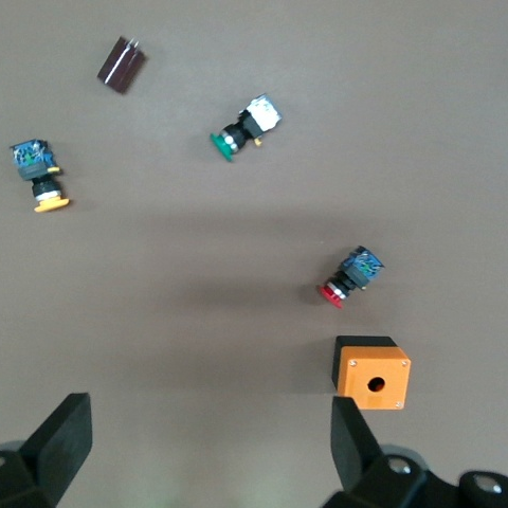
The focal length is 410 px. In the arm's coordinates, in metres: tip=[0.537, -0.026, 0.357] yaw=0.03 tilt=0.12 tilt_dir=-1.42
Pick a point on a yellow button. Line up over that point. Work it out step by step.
Yellow button: at (41, 176)
Spot straight below the gripper: (225, 237)
Error right in the picture ≈ -0.207 m
Error up in the picture ≈ 0.080 m
Picture right, in the arm's axes = (cos(yaw), sin(yaw)) = (cos(0.03), sin(0.03)) = (1.000, 0.030)
Picture up, in the arm's axes = (-sin(yaw), cos(yaw)) = (-0.030, 1.000)
Move = error right * picture right + error up * picture up = -0.207 * (1.000, 0.030) + 0.080 * (-0.030, 1.000) = (-0.209, 0.074) m
Goal = tip + move = (0.537, -0.026) + (-0.209, 0.074) = (0.328, 0.048) m
Length of the move = sqrt((-0.209)^2 + 0.074^2) = 0.222 m
Lined up to begin with (within 0.02 m)? 0.222 >= 0.02, so no
